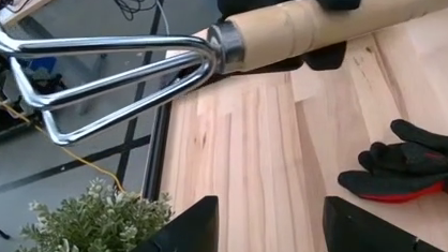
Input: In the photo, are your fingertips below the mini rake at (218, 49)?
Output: Yes.
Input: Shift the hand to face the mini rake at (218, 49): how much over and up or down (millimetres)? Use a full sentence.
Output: Lining up the fingers on the mini rake at (218, 49) means moving them 17 millimetres left and 49 millimetres up.
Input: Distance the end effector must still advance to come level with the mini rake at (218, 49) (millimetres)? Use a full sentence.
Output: The remaining forward travel before the fingers are even with the mini rake at (218, 49) is 12 millimetres.
